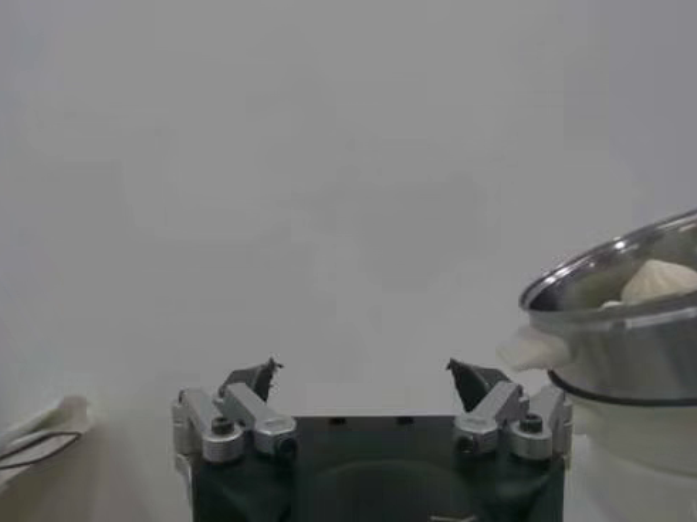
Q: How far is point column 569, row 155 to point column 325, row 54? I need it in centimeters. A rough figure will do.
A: approx. 39 centimeters
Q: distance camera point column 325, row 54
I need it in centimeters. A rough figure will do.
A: approx. 67 centimeters
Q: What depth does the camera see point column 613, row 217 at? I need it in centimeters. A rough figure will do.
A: approx. 71 centimeters
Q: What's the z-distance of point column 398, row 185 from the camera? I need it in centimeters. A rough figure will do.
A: approx. 68 centimeters
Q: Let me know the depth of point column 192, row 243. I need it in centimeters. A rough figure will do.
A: approx. 66 centimeters
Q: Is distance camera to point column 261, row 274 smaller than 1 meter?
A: yes
